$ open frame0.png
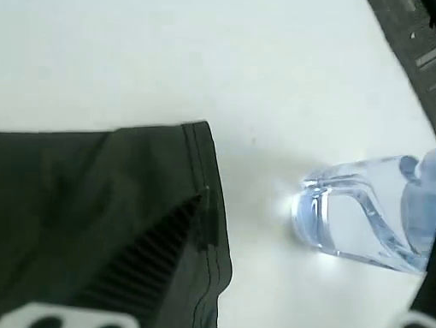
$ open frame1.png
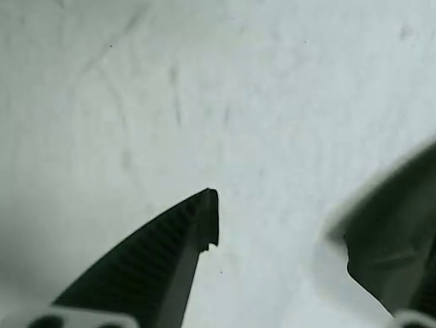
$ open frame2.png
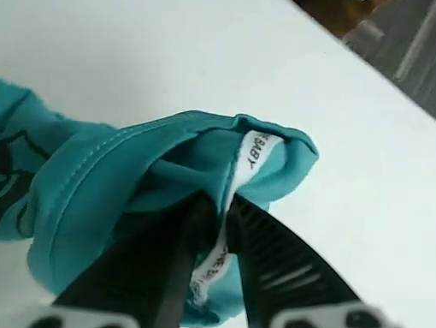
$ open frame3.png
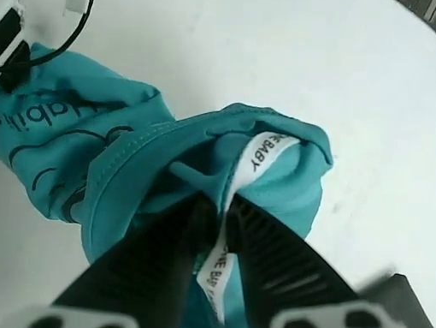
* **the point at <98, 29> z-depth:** 326mm.
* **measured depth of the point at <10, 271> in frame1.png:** 262mm.
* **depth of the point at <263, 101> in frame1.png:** 246mm.
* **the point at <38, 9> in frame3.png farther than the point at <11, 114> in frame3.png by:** 43mm.
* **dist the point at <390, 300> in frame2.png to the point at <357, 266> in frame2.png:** 46mm.
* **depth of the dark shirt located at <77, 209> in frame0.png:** 240mm.
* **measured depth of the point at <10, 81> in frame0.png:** 249mm.
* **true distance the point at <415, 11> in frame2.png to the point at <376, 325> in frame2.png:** 1658mm.
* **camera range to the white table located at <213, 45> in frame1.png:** 239mm.
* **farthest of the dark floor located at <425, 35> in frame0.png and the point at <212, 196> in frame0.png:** The dark floor located at <425, 35> in frame0.png.
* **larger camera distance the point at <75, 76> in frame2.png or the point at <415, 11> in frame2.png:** The point at <415, 11> in frame2.png.
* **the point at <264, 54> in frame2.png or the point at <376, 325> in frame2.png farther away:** The point at <264, 54> in frame2.png.
